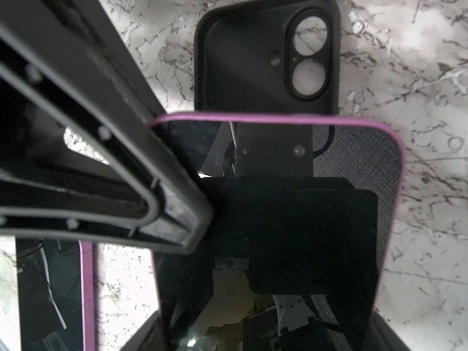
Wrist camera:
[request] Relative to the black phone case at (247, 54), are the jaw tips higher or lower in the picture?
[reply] In the picture, the jaw tips appear lower than the black phone case at (247, 54).
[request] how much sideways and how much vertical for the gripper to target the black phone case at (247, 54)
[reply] Translate 0.8 centimetres to the left and 8.4 centimetres up.
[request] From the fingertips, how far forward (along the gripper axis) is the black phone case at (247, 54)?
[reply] 8.4 centimetres forward.
